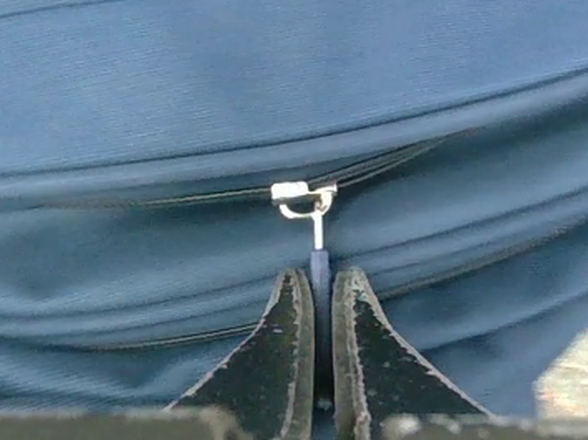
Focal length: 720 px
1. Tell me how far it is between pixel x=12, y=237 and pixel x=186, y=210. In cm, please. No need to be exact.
3 cm
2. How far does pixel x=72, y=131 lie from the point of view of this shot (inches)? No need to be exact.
5 in
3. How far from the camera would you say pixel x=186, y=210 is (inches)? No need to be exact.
6 in
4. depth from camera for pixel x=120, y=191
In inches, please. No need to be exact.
5 in
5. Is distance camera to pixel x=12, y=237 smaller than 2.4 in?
no
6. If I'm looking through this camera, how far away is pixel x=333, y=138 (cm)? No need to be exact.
14 cm
